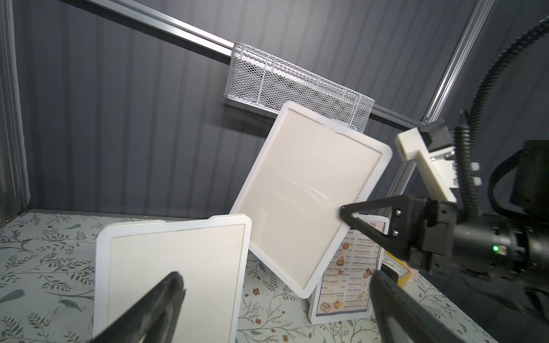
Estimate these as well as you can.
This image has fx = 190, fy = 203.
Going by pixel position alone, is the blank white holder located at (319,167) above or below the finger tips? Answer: Above.
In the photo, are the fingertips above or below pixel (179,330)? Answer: Above.
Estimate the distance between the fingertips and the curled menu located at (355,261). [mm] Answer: 388mm.
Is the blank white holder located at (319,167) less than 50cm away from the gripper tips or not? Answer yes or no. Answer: Yes.
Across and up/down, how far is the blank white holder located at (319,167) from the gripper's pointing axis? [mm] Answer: Right 69mm, then down 40mm.
